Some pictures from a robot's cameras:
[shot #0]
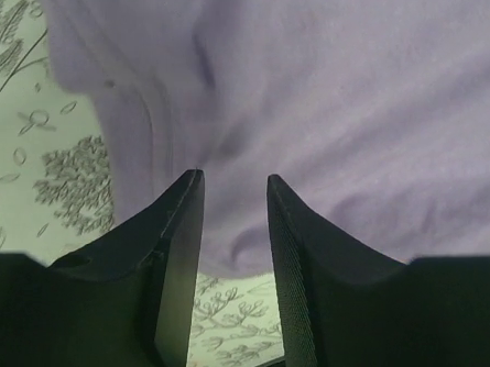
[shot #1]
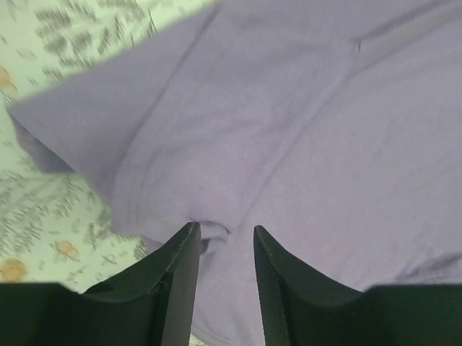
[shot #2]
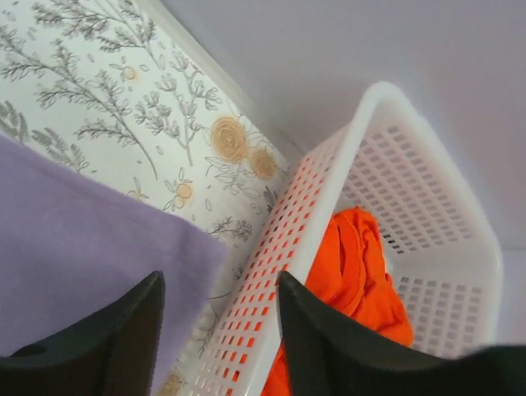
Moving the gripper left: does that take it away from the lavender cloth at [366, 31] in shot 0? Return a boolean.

true

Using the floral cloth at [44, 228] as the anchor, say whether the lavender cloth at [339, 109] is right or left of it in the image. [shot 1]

right

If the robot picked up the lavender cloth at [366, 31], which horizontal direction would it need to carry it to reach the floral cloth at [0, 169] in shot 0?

left

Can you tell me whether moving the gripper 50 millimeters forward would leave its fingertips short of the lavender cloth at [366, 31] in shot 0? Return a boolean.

false

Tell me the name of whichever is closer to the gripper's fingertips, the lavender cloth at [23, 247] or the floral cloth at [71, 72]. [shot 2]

the lavender cloth

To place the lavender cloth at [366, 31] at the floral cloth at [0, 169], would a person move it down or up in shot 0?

down

